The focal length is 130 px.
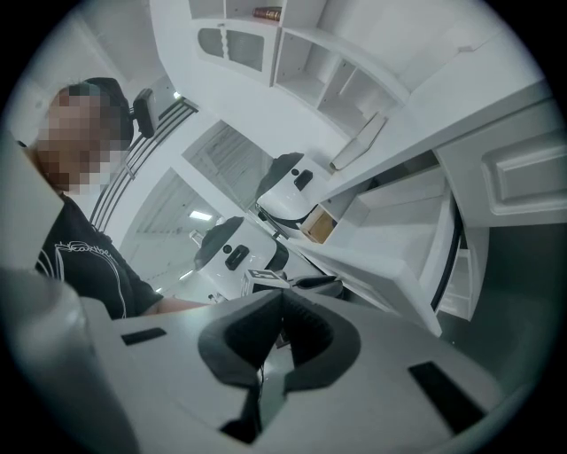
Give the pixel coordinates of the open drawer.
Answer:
(390,267)

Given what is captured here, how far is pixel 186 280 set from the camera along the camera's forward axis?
4.36 meters

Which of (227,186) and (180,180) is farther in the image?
(227,186)

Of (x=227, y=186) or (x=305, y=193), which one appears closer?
(x=305, y=193)

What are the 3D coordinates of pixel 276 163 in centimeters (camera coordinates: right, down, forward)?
(-4.9, -42.8, 85.7)

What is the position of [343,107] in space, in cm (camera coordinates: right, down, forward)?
(28.8, -57.9, 49.4)

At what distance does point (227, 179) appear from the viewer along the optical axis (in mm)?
3179

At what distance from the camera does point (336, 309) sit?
72mm

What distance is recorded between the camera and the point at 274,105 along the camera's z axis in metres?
0.85

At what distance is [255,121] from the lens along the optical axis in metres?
1.14

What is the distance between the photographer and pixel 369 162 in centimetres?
20.9

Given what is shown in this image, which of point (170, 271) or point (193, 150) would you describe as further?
point (170, 271)

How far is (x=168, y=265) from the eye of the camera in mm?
3201

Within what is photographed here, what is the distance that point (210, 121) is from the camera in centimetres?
145.1

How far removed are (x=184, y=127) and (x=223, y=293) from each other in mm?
2179

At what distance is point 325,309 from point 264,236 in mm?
855

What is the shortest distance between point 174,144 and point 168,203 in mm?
1126

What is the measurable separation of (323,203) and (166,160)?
2.06 m
